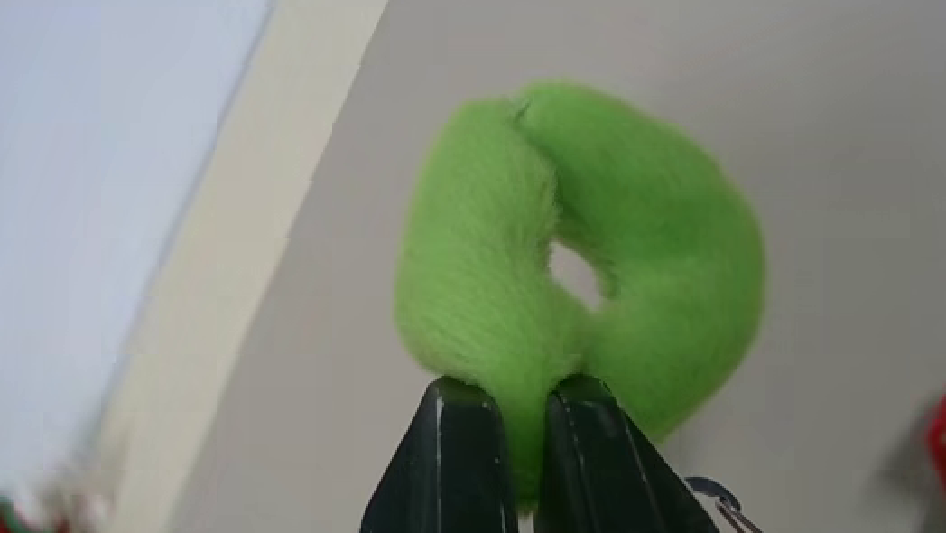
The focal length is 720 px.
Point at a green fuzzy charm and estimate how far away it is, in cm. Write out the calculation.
Position in the image: (562, 163)
Endpoints: (460, 110), (681, 421)
Span in the image = sqrt((681 - 460)^2 + (421 - 110)^2) = 382 px
Physical span ≈ 5.5 cm
Distance from the camera = focal length * physical span / span in the image = 720 * 5.5 / 382 = 10.4 cm
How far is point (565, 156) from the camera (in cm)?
10.2
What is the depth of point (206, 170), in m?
0.519
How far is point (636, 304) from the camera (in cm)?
10.2
